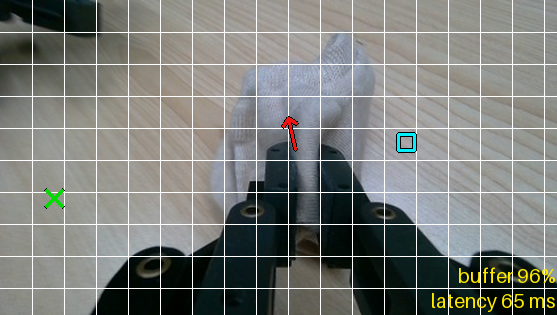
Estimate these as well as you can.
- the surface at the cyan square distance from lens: 14.5 cm
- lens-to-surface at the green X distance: 15.3 cm
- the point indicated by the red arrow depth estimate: 9.7 cm
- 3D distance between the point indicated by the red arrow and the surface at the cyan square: 7.9 cm
